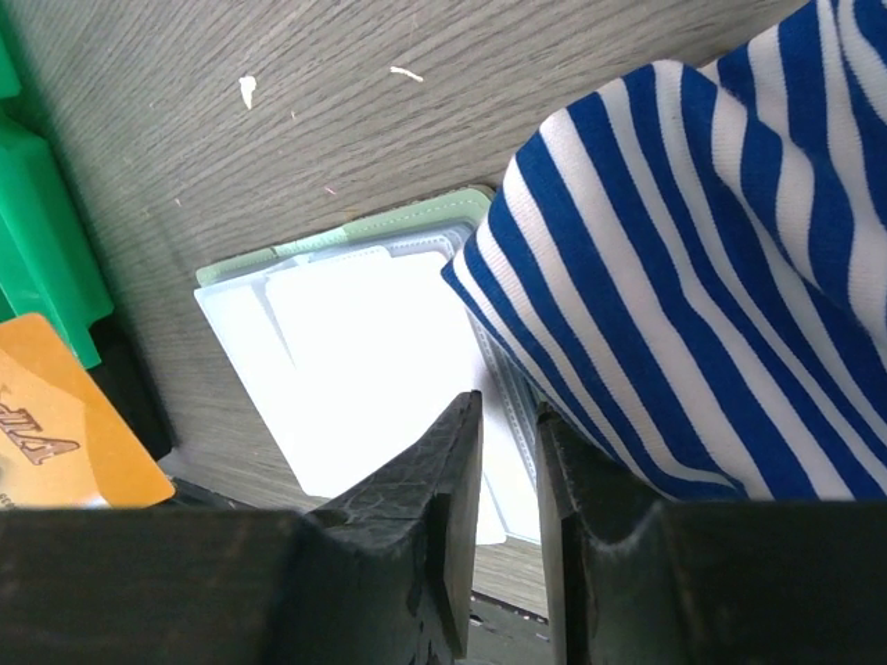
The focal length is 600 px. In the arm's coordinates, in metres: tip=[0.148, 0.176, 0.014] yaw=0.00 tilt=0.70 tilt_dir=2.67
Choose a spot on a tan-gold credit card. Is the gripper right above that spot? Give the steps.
Tan-gold credit card: pixel (31, 421)
Where the gripper would land: (508, 412)
Error right in the image ≈ -0.154 m
Error up in the image ≈ -0.037 m
Image right, in the arm's axes = (cos(yaw), sin(yaw)) = (cos(0.00), sin(0.00)) = (1.000, 0.000)
Image up, in the arm's axes = (-sin(yaw), cos(yaw)) = (0.000, 1.000)
Move = error right * image right + error up * image up = -0.154 * (1.000, 0.000) + (-0.037) * (0.000, 1.000) = (-0.154, -0.037) m
New position = tip + move = (0.148, 0.176) + (-0.154, -0.037) = (-0.006, 0.139) m
Length of the move = sqrt((-0.154)^2 + (-0.037)^2) = 0.158 m
Lined up (within 0.02 m)? 0.158 >= 0.02, so no
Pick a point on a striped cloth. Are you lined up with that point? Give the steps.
Striped cloth: pixel (782, 269)
Where the gripper would land: (508, 412)
Error right in the image ≈ 0.056 m
Error up in the image ≈ 0.059 m
Image right, in the arm's axes = (cos(yaw), sin(yaw)) = (cos(0.00), sin(0.00)) = (1.000, 0.000)
Image up, in the arm's axes = (-sin(yaw), cos(yaw)) = (0.000, 1.000)
Move = error right * image right + error up * image up = 0.056 * (1.000, 0.000) + 0.059 * (0.000, 1.000) = (0.056, 0.059) m
New position = tip + move = (0.148, 0.176) + (0.056, 0.059) = (0.204, 0.235) m
Length of the move = sqrt(0.056^2 + 0.059^2) = 0.081 m
Lined up (within 0.02 m)? 0.081 >= 0.02, so no
